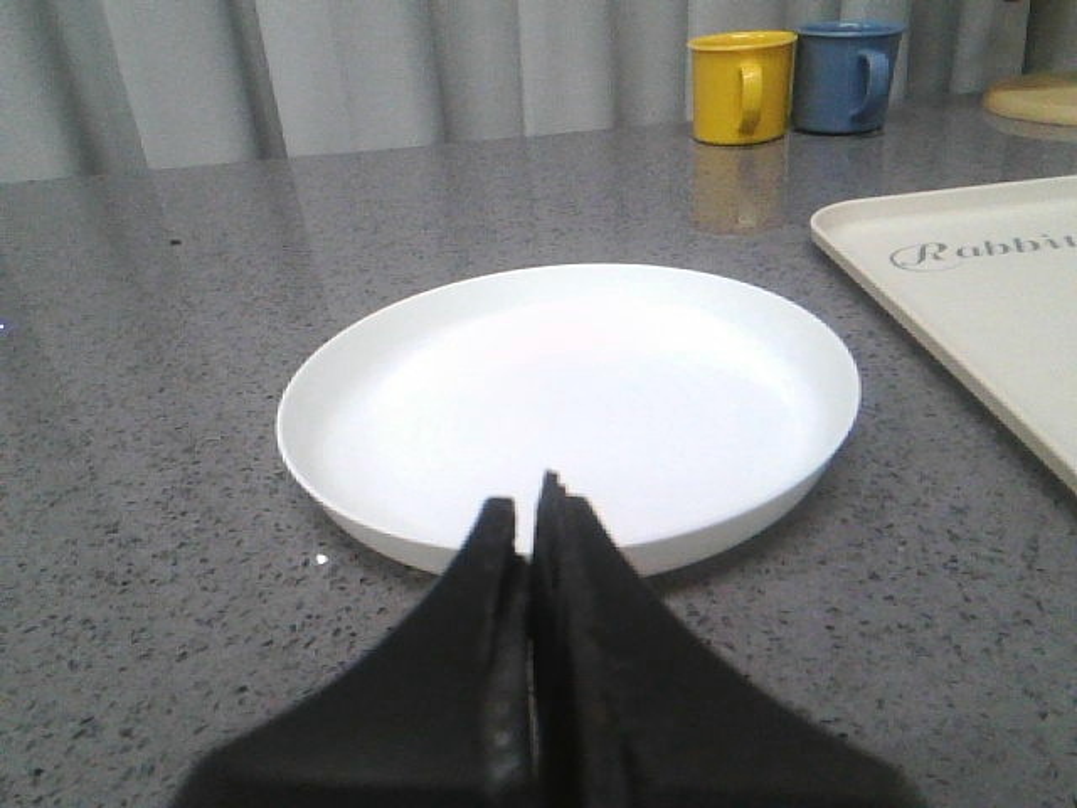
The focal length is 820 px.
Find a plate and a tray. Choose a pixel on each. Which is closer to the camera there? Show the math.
Plate: pixel (685, 396), depth ~ 28.7 cm
Tray: pixel (970, 265), depth ~ 36.1 cm
Depths: 28.7 < 36.1
Answer: plate
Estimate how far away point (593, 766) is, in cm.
6.7
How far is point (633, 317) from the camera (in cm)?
33.9
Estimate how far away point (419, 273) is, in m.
0.427
